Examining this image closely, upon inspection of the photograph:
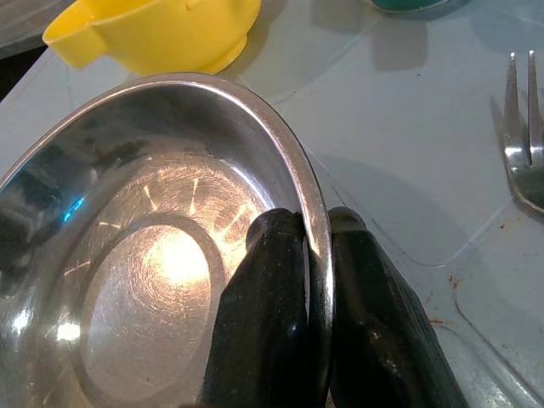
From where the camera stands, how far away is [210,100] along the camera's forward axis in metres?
0.114

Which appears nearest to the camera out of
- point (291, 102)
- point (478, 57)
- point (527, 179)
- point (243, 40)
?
point (527, 179)

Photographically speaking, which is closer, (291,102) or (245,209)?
(245,209)

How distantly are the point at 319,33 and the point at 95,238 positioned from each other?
0.519 feet

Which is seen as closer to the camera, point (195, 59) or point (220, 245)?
point (220, 245)

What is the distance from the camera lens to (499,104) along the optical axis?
126mm

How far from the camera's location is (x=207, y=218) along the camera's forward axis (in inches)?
5.29

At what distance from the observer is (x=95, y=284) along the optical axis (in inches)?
5.86

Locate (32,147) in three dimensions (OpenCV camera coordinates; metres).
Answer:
(-0.104, -0.023, 0.150)

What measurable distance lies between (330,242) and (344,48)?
5.52 inches

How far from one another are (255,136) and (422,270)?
0.069m

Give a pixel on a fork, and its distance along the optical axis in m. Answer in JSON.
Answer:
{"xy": [523, 137], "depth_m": 0.116}

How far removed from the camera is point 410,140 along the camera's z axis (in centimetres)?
13.6

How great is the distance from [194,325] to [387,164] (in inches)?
3.68

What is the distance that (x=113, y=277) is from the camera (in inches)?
5.73

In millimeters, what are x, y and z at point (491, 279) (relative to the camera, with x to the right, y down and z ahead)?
(65, 24, 103)

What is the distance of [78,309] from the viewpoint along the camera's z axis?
147 millimetres

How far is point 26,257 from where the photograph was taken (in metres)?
0.153
